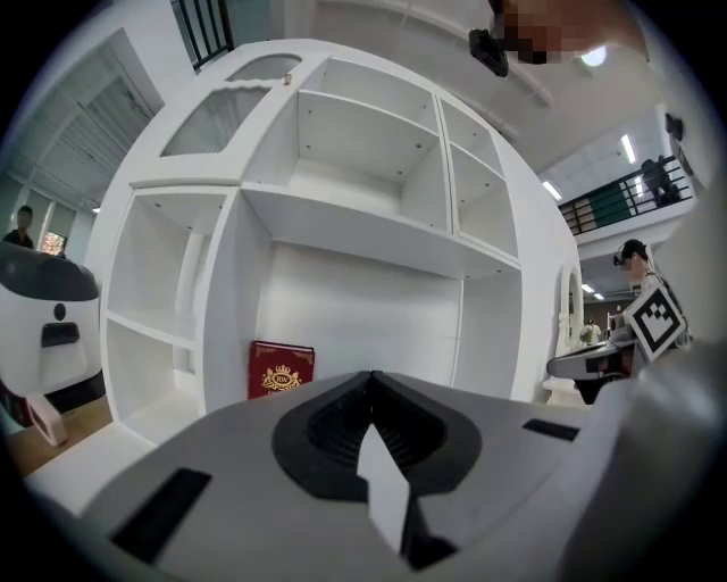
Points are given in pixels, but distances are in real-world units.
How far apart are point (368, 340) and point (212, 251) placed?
0.474 m

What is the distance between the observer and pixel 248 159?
0.208 metres

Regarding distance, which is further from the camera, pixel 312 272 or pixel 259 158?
pixel 312 272

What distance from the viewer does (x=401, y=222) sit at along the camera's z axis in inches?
11.29

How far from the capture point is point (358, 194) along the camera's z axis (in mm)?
532

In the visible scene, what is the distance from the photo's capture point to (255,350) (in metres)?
0.357

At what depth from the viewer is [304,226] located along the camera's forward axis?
0.346m

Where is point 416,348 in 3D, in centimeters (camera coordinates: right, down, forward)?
(17.8, 21.2, 57.7)

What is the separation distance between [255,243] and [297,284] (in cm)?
21.1

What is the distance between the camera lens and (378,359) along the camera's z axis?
54.4cm

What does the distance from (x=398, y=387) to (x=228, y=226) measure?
0.992 feet

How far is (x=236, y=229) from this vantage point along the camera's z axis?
240 mm

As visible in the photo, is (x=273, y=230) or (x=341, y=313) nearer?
(x=273, y=230)

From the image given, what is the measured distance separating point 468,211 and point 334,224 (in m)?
0.579

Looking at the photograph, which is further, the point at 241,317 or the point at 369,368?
the point at 369,368

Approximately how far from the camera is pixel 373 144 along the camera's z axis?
42.3 centimetres

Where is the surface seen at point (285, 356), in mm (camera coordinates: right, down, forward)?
(-194, 163, 376)

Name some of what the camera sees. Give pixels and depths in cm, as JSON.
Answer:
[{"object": "book", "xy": [280, 370], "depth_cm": 36.7}]
